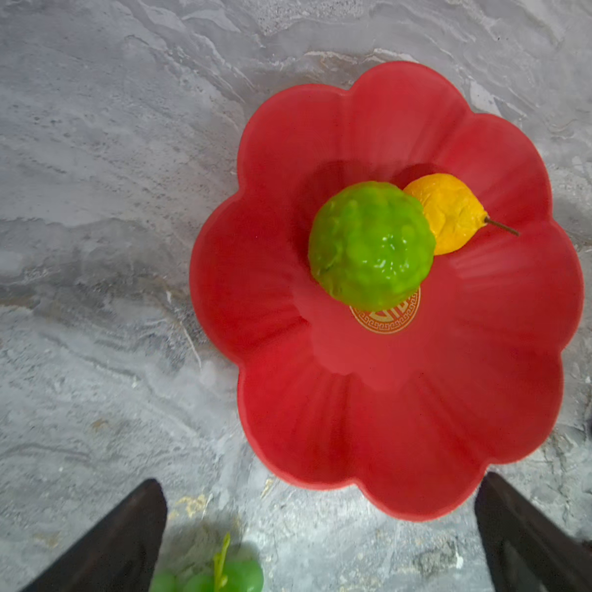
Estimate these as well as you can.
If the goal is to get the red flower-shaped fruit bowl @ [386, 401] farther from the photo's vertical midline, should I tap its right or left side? left
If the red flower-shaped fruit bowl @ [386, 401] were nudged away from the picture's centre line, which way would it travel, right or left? right
